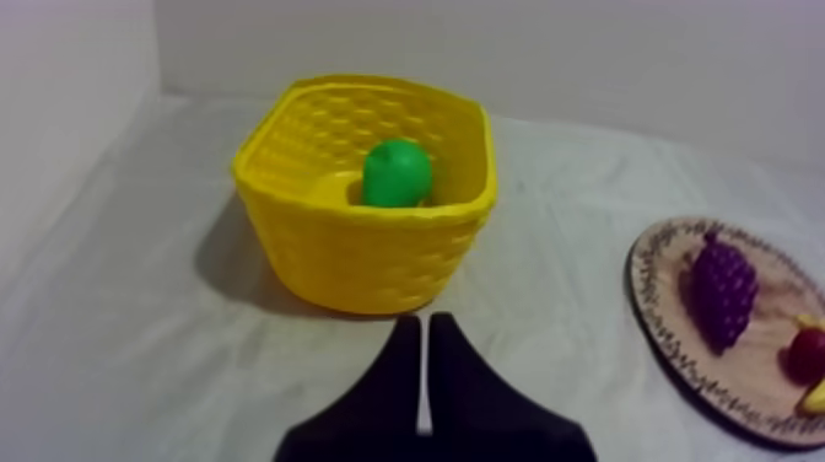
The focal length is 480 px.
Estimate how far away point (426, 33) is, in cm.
62.4
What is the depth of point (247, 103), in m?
0.65
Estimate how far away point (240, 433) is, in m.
0.28
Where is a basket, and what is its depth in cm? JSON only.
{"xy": [365, 258], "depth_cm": 31.7}
